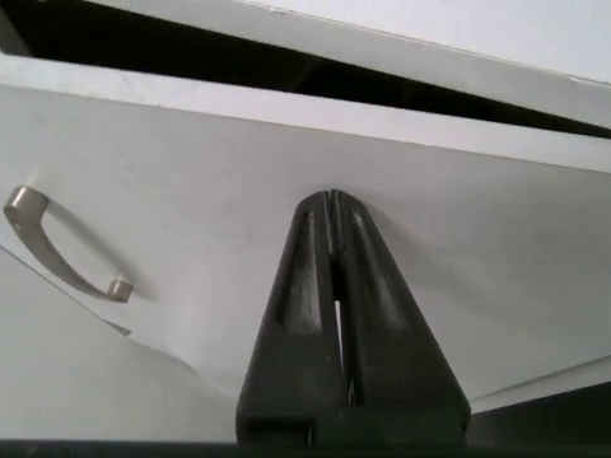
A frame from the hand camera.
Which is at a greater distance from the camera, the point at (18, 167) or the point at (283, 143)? The point at (18, 167).
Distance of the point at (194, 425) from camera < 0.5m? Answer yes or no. No.
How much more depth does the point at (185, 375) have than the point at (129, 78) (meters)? 0.769m.
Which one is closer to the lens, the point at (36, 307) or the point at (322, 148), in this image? The point at (322, 148).
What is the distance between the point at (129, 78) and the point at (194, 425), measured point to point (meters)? 0.884m.
